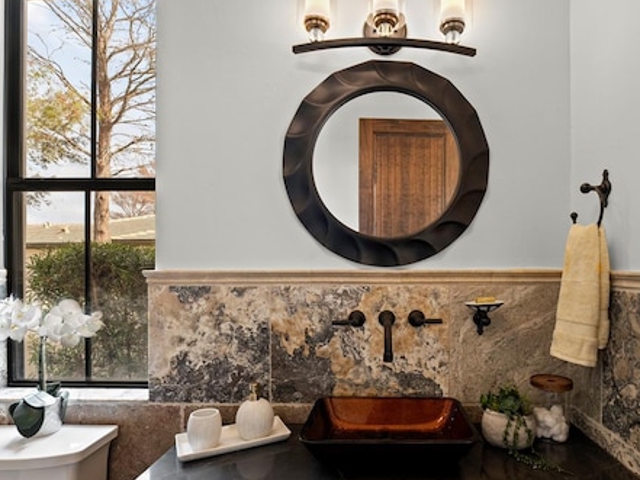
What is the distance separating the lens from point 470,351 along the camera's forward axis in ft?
4.48

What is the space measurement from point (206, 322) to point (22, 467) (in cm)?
60

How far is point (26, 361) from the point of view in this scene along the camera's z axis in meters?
1.73

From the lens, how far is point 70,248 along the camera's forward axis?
1.72 meters

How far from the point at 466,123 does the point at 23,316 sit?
1558 millimetres

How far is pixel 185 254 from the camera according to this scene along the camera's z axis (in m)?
1.51

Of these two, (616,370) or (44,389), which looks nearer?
(616,370)

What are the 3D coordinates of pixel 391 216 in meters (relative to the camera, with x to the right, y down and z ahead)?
(0.24, -0.08, 1.42)

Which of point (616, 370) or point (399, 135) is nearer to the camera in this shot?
point (616, 370)

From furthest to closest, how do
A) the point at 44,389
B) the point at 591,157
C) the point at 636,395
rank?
the point at 44,389, the point at 591,157, the point at 636,395

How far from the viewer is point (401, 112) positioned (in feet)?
4.69

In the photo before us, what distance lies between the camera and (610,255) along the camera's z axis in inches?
45.0

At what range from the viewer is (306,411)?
4.66 ft

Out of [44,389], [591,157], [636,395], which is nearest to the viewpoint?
[636,395]

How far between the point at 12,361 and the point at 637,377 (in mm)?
2023

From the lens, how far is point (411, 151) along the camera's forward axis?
143 centimetres

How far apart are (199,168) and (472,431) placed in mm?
1167

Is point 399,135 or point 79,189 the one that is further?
point 79,189

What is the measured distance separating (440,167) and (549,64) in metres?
0.51

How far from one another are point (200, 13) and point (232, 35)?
0.42 feet

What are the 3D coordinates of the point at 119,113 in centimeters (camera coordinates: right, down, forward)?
(-72, -46, 171)

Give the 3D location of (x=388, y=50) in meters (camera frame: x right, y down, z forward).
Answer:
(0.23, -0.62, 1.42)

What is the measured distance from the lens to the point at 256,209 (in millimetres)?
1486
